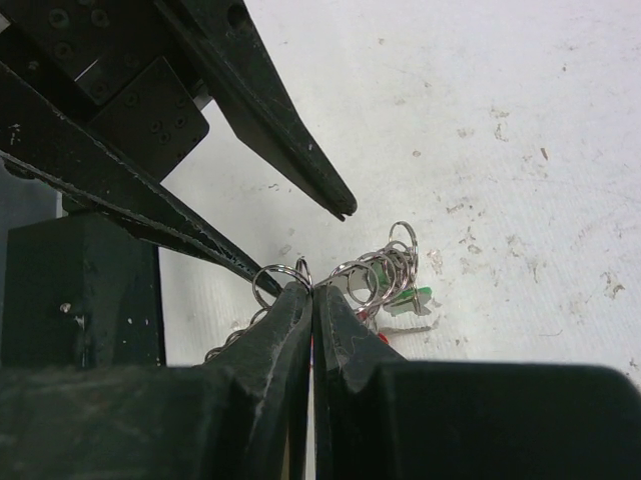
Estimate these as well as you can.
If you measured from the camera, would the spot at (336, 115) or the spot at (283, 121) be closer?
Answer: the spot at (283, 121)
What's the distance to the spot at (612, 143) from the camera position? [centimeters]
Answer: about 37.4 cm
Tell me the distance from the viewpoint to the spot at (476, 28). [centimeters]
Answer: about 43.5 cm
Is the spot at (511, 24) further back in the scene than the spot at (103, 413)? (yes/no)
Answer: yes
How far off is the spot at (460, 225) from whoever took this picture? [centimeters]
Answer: about 35.9 cm
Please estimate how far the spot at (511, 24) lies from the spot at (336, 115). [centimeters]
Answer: about 20.5 cm
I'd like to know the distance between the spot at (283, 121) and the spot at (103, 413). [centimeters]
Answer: about 12.9 cm
